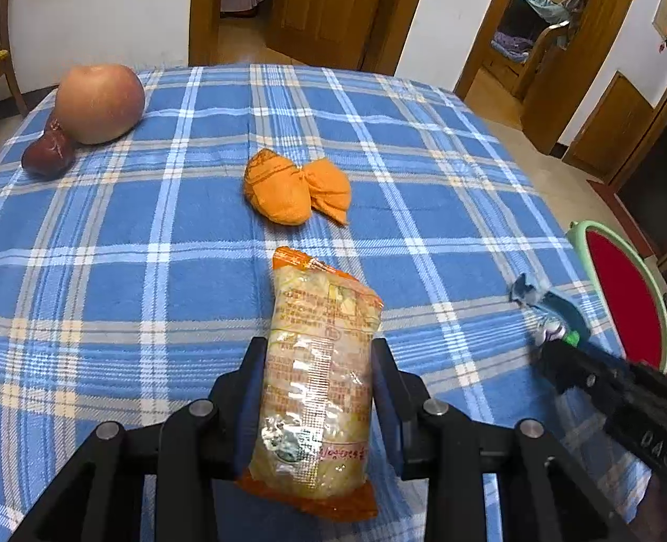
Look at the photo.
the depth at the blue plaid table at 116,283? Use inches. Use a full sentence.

From the viewpoint of this photo, the blue plaid table at 116,283 is 5.5 inches away.

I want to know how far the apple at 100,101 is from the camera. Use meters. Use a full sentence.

The range from the camera to the apple at 100,101 is 0.164 meters.

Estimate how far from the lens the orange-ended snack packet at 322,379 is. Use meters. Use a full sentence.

The orange-ended snack packet at 322,379 has a depth from the camera of 0.103 meters.

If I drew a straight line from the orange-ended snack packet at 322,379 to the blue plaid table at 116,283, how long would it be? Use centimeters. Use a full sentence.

The straight-line distance between the orange-ended snack packet at 322,379 and the blue plaid table at 116,283 is 11.8 centimeters.

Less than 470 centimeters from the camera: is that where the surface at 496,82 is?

Yes

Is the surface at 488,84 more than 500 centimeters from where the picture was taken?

No

